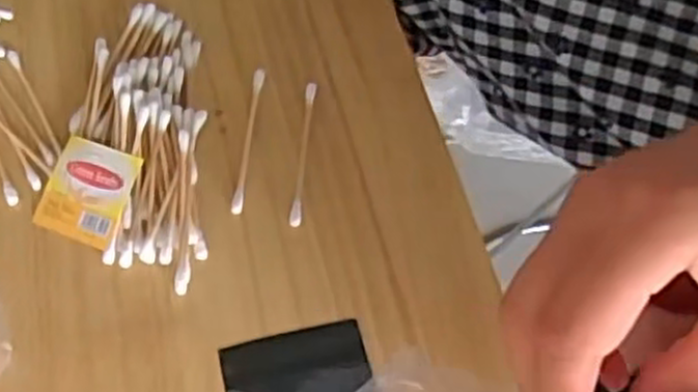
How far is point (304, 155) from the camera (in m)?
0.374
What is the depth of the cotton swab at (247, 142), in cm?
37.9
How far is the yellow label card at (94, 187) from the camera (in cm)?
36.2
